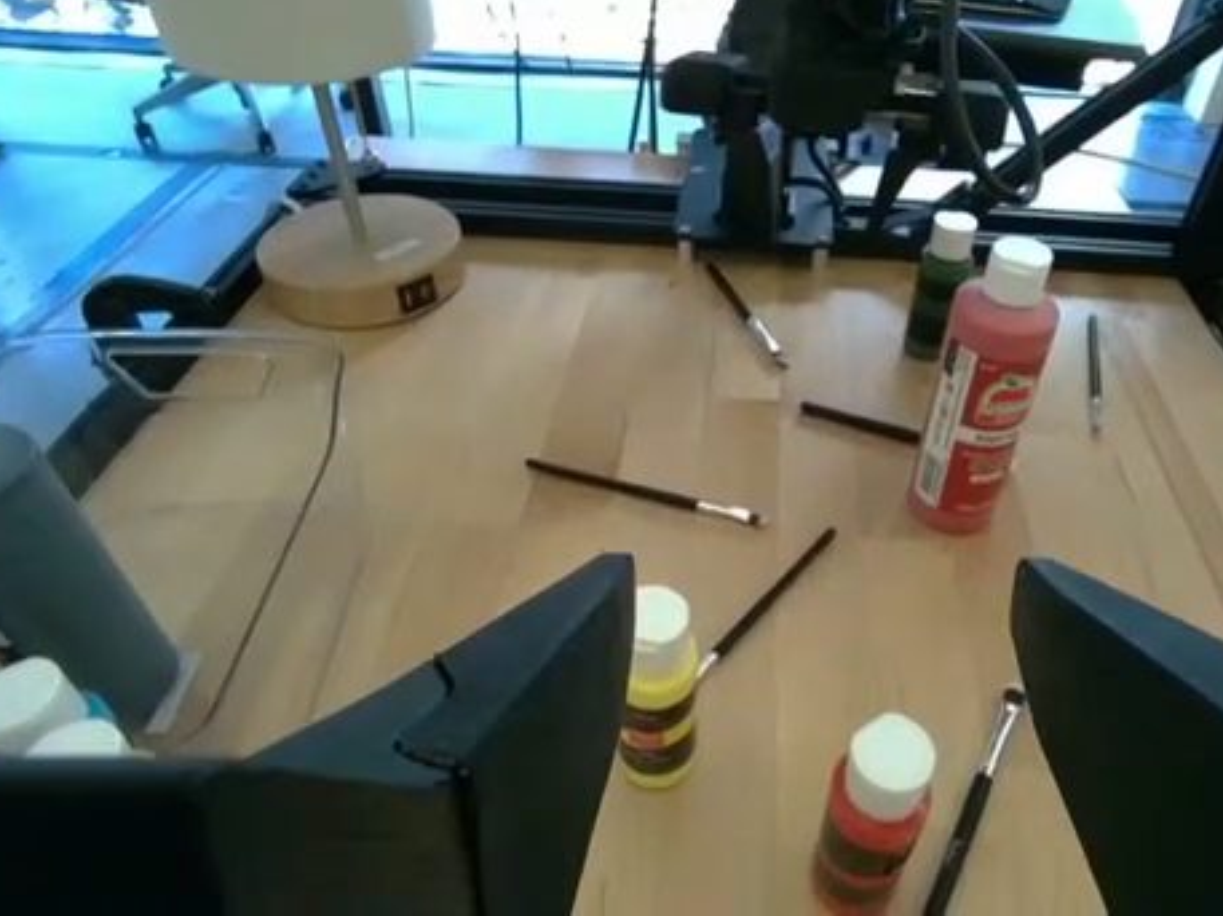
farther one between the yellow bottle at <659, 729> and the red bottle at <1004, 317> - The red bottle.
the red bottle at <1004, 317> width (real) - 4.5 cm.
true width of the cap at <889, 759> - 2.5 cm.
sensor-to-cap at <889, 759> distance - 27.2 cm.
